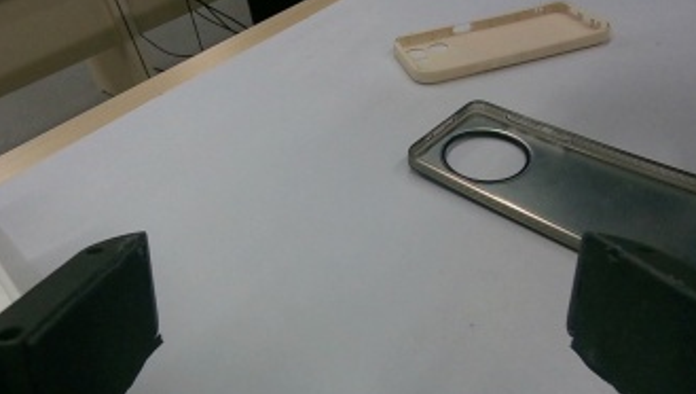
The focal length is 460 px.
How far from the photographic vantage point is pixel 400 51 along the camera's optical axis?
413mm

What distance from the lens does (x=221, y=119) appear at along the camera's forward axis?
1.249ft

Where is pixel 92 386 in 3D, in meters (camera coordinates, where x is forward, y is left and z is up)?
(0.068, 0.040, -0.029)

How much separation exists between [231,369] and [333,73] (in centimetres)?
29.1

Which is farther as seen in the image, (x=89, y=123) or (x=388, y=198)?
(x=89, y=123)

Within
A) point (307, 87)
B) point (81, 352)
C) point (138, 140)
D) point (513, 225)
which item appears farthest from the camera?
point (307, 87)

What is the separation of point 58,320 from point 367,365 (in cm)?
15.8

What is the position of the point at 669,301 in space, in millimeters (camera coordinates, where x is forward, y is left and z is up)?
(72, -49, -16)

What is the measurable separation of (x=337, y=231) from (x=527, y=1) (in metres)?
0.36

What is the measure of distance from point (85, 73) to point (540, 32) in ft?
7.80

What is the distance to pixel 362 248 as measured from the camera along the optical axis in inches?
9.94

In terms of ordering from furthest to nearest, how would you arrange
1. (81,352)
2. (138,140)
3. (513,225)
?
(138,140) > (513,225) > (81,352)

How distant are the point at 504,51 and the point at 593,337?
0.36 metres

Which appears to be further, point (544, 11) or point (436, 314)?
point (544, 11)

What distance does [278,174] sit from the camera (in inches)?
12.32

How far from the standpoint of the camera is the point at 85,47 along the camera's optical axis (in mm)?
1495

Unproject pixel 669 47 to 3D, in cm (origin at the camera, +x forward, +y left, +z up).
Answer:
(37.8, -25.2, 11.7)

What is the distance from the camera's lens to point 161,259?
0.859 feet

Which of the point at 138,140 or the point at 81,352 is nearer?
the point at 81,352

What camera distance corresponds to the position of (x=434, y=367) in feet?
0.64

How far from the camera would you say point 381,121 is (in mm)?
349

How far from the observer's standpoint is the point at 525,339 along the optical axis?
201 millimetres

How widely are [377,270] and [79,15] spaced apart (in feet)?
5.28
